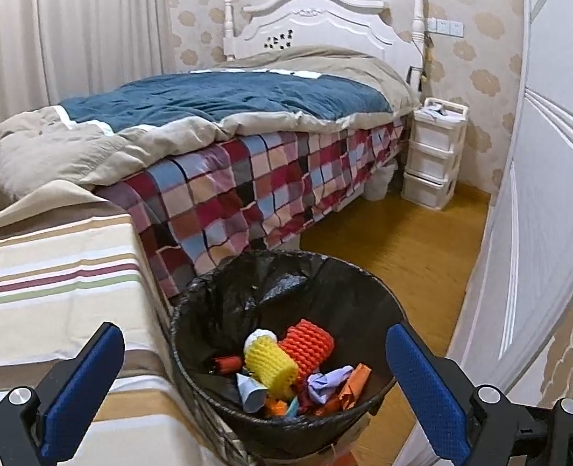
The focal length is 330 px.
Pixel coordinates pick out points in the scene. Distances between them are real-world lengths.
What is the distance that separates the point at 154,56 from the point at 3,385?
8.451 ft

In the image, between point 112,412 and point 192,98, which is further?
point 192,98

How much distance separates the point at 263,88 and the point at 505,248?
41.71 inches

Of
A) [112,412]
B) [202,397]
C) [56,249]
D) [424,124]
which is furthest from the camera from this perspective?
[424,124]

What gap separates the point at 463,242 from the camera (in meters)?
1.51

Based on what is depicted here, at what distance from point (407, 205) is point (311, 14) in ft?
4.68

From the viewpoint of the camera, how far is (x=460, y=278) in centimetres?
128.4

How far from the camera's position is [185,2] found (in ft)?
7.11

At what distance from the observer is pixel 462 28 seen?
147.6cm

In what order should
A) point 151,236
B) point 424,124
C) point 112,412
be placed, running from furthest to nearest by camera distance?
point 424,124 > point 151,236 > point 112,412

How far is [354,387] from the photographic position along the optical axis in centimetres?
34.9

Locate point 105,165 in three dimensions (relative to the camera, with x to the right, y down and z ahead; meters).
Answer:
(-0.319, -0.122, 0.520)

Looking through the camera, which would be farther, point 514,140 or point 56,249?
point 514,140

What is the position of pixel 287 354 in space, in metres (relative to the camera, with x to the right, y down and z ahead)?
(0.003, 0.153, 0.403)

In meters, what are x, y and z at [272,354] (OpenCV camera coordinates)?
(-0.015, 0.148, 0.385)

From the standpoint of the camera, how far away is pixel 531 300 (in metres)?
0.29

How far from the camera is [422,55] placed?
5.447 ft

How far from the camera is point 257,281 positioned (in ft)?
1.51

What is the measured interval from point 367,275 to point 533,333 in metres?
0.25

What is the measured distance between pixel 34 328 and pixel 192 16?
2.86 metres

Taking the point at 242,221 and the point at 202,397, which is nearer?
the point at 202,397

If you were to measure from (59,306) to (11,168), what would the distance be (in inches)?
20.67

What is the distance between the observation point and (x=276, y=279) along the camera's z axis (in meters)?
0.47
